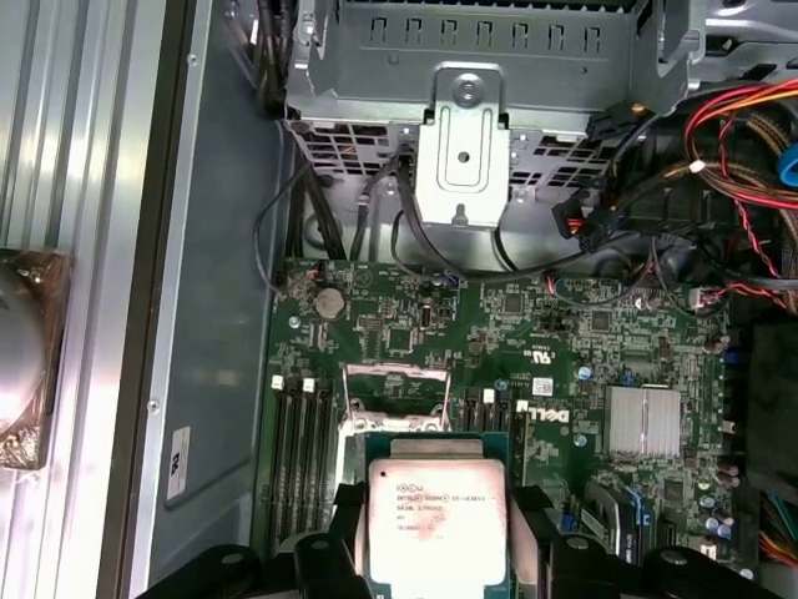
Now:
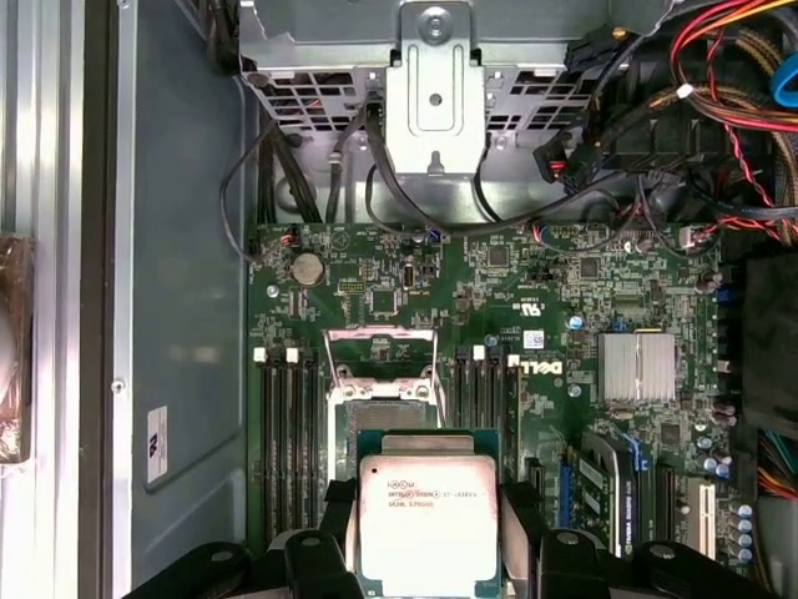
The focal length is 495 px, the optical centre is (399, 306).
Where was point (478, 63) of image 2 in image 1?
[505, 126]
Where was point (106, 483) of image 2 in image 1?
[133, 496]
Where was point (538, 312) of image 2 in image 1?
[548, 360]
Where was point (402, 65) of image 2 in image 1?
[434, 123]
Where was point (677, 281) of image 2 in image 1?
[685, 340]
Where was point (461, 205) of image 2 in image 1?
[481, 253]
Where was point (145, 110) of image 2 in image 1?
[201, 153]
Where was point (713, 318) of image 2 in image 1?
[720, 379]
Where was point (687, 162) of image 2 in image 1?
[698, 229]
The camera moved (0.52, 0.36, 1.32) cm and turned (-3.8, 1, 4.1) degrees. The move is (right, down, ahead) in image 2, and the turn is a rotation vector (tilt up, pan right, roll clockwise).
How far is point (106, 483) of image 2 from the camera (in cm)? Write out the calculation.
In image 1: (133, 496)
Lens distortion: small
Corrected for the turn = (133, 496) rotated by (3.8, -1, -4.1) degrees = (141, 479)
Parallax in x = 141 - 106 = 35 px
Pixels from centre = 141 - 399 = -258 px
Depth = (focal length * move right - pixels from centre * move ahead) / parallax = (495 * 0.52 - (-258) * 1.32) / 35 = (257.4 - (-340.56)) / 35 = 597.96 / 35 = 17.1 cm
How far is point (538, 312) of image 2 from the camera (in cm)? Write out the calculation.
In image 1: (548, 360)
Lens distortion: small
Corrected for the turn = (548, 360) rotated by (3.8, -1, -4.1) degrees = (540, 316)
Parallax in y = 316 - 312 = 4 px, too small to triangulate
Depth by eye: about 31.7 cm
